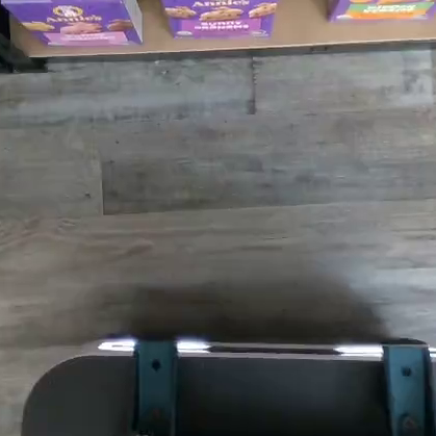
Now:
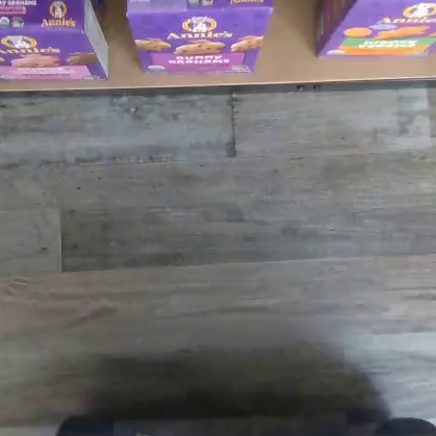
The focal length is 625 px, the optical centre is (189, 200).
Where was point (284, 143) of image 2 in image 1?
[299, 100]
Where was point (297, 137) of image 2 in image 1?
[311, 95]
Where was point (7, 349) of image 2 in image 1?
[57, 280]
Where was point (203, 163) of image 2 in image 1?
[226, 120]
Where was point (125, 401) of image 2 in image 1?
[158, 325]
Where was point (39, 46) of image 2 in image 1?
[84, 14]
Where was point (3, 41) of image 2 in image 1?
[55, 10]
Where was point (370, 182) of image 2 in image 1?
[377, 135]
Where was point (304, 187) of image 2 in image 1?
[317, 140]
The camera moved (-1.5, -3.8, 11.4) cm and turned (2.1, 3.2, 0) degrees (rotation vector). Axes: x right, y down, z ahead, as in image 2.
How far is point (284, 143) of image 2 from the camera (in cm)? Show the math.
Same point in image 1: (299, 100)
Lens distortion: small
Corrected for the turn = (299, 100) rotated by (-2.1, -3.2, 0) degrees = (263, 124)
Parallax in x = 263 - 284 = -21 px
Pixels from centre = 263 - 189 = 74 px
Depth = (focal length * move right - pixels from centre * move ahead) / parallax = (625 * (-1.5) - 74 * 11.4) / (-21) = (-937.5 - 843.6) / (-21) = -1781.1 / (-21) = 84.8 cm
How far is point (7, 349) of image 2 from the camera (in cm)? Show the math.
Same point in image 1: (57, 280)
Lens distortion: small
Corrected for the turn = (57, 280) rotated by (-2.1, -3.2, 0) degrees = (19, 305)
Parallax in y = 305 - 349 = -44 px
Pixels from centre = 305 - 200 = 105 px
Depth = (focal length * move down - pixels from centre * move ahead) / parallax = (625 * (-3.8) - 105 * 11.4) / (-44) = (-2375 - 1197) / (-44) = -3572 / (-44) = 81.2 cm
